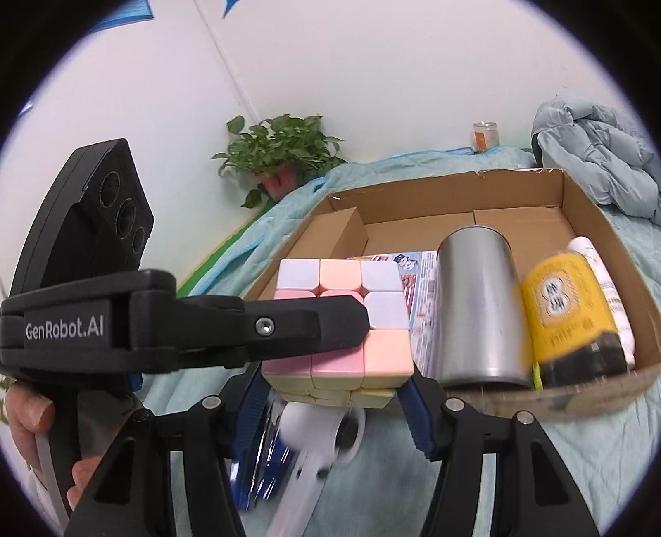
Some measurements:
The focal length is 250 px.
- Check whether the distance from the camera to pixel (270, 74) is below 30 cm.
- No
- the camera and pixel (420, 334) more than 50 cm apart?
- No
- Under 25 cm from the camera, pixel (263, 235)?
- No
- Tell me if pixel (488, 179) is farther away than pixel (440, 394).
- Yes
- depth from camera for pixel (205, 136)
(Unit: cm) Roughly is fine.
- 71 cm
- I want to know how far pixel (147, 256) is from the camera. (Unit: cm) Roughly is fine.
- 61 cm
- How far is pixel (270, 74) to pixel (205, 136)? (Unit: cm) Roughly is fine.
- 36 cm
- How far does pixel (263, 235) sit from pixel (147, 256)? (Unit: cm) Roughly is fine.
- 39 cm
